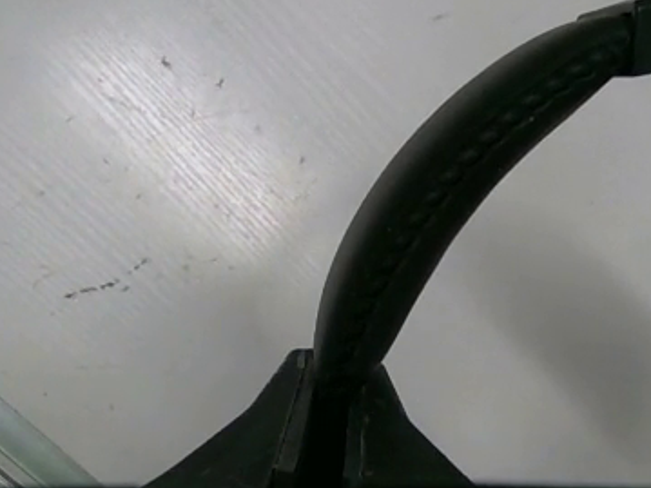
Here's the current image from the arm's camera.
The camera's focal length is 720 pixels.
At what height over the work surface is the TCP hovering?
19.0 cm
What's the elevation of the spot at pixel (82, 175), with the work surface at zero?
0.0 cm
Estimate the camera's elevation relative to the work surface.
33.8 cm
